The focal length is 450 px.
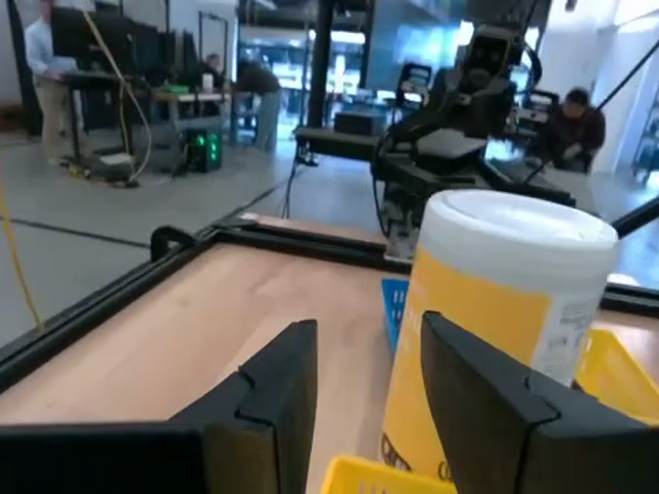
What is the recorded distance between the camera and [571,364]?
0.816 feet

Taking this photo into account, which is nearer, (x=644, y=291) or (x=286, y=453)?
(x=286, y=453)

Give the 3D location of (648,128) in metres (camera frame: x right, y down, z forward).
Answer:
(2.970, -1.106, 4.140)

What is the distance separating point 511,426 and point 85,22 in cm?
475.2

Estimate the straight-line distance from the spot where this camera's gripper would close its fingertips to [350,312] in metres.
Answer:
0.465

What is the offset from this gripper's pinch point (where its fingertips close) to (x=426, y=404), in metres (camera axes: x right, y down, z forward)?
(0.049, 0.074, 0.157)

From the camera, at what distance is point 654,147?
412.1 cm

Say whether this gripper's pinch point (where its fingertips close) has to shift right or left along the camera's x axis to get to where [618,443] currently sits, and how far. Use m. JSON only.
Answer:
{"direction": "right", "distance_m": 0.020}

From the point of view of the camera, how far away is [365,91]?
1.028 meters

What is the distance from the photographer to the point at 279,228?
2.622 ft

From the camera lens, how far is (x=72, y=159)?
14.548 feet

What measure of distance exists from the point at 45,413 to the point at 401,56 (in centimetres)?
107.8

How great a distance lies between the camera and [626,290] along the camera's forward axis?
2.207 feet

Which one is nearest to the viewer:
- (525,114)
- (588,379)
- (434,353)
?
(434,353)

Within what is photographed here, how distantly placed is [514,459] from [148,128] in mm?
4973

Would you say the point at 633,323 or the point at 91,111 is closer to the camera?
the point at 633,323

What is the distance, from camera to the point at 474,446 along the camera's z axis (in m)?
0.076

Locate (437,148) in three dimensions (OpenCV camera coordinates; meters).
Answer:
(0.123, -0.112, 0.511)

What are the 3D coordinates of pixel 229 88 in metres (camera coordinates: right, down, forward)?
(-1.134, -1.803, 5.049)

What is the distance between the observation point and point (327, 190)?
4.025m

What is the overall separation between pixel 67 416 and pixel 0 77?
20.937ft

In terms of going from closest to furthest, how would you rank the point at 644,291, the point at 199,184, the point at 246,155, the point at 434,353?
the point at 434,353, the point at 644,291, the point at 199,184, the point at 246,155

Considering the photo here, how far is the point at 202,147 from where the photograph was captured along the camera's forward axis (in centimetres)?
489.6

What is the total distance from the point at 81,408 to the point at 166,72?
4.921 m

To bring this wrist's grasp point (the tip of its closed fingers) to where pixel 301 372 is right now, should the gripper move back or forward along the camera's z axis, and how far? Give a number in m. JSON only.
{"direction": "back", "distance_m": 0.032}

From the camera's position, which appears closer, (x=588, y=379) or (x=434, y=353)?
(x=434, y=353)

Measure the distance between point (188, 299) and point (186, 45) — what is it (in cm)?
494.1
